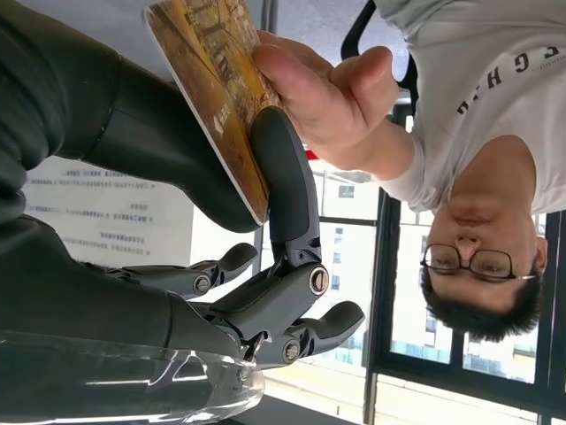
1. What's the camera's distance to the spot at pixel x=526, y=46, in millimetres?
669
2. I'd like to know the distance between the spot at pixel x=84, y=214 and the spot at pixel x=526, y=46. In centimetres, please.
367.0
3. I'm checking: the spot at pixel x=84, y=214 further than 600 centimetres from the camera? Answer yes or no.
no
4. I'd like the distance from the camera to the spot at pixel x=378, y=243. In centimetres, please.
328.5
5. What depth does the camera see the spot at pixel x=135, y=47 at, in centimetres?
264.0
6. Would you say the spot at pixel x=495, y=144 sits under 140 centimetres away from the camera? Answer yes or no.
yes
